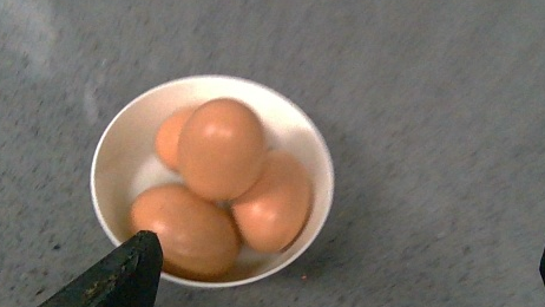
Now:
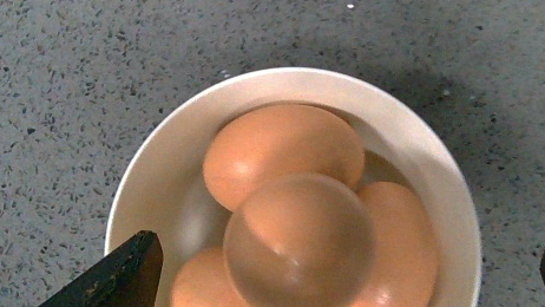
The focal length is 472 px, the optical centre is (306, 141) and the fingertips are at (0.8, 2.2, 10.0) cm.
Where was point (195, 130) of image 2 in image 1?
[151, 114]
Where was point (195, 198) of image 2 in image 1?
[148, 161]
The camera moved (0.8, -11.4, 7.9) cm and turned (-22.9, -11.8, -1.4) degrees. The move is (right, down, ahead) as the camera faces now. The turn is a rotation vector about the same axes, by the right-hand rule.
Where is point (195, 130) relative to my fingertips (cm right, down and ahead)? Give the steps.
Match in image 1: (151, 114)
Lens distortion: small
Without the rotation = (151, 114) rotated by (22.9, 11.8, 1.4) degrees = (247, -88)
Shift in y = -88 - 130 = -218 px
Pixels from centre = -88 - 141 = -229 px
Depth = (focal length × move down - pixels from centre × move ahead) / shift = (472 × (-11.4) - (-229) × 7.9) / (-218) = (-5380.8 - (-1809.1)) / (-218) = -3571.7 / (-218) = 16.4 cm
Right of the camera = (x - centre x) × depth / focal length = (195 - 306) × 16.4 / 472 = -3.9 cm
Down from the camera = (y - centre y) × depth / focal length = (130 - 141) × 16.4 / 472 = -0.4 cm
From the fingertips = (right, down, depth) - fingertips = (-3.9, -0.4, 16.4) - (0.8, 2.2, 10.0) = (-4.7, -2.6, 6.4) cm
Between the fingers? no
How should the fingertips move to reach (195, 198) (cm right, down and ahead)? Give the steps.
Match in image 1: (148, 161)
Lens distortion: small
Without the rotation = (148, 161) rotated by (22.9, 11.8, 1.4) degrees = (247, -35)
Shift in y = -35 - 198 = -233 px
Pixels from centre = -35 - 141 = -176 px
Depth = (focal length × move down - pixels from centre × move ahead) / shift = (472 × (-11.4) - (-176) × 7.9) / (-233) = (-5380.8 - (-1390.4)) / (-233) = -3990.4 / (-233) = 17.1 cm
Right of the camera = (x - centre x) × depth / focal length = (195 - 306) × 17.1 / 472 = -4.0 cm
Down from the camera = (y - centre y) × depth / focal length = (198 - 141) × 17.1 / 472 = 2.1 cm
From the fingertips = (right, down, depth) - fingertips = (-4.0, 2.1, 17.1) - (0.8, 2.2, 10.0) = (-4.8, -0.1, 7.1) cm
Between the fingers? no
